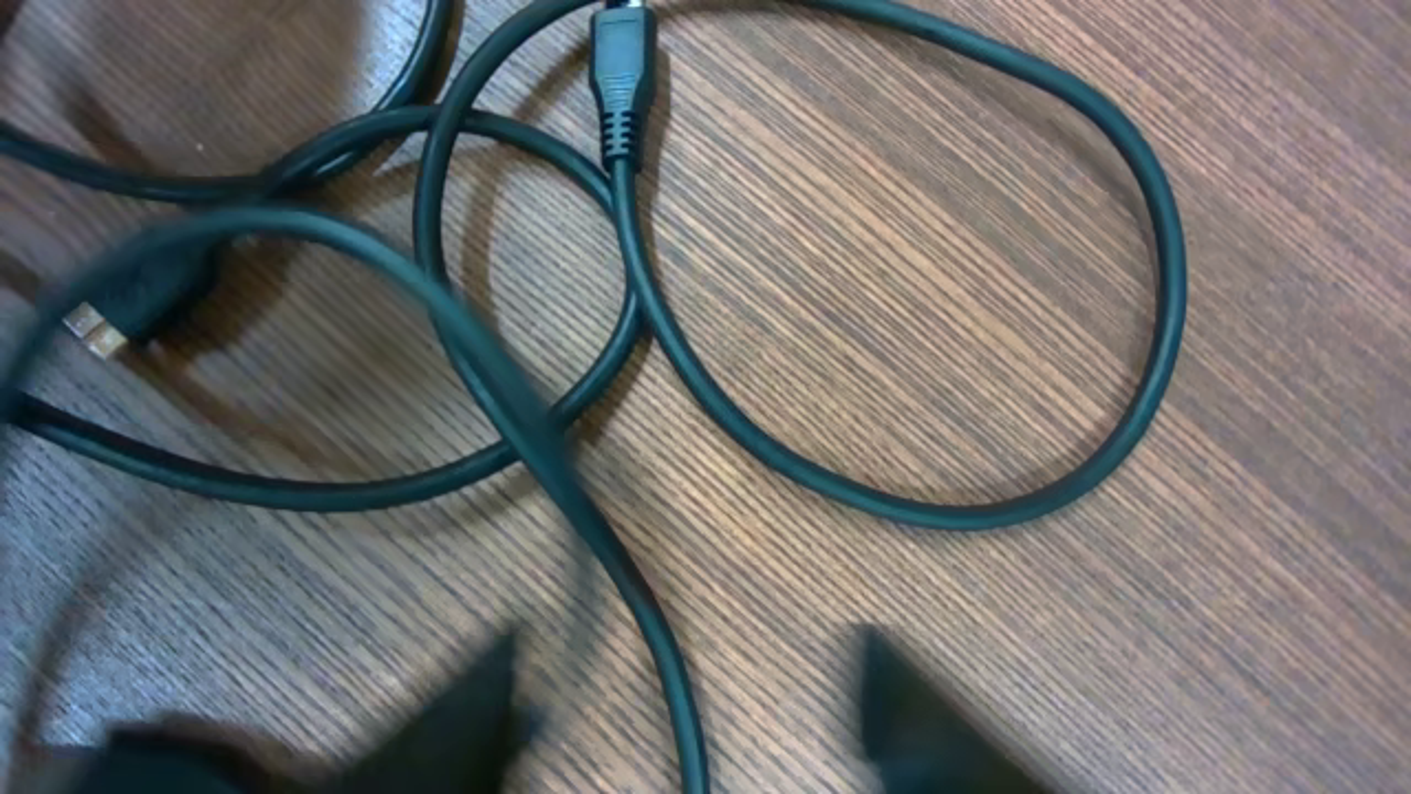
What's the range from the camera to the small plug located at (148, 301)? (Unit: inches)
5.5 inches
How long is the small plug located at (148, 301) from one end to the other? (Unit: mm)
33 millimetres
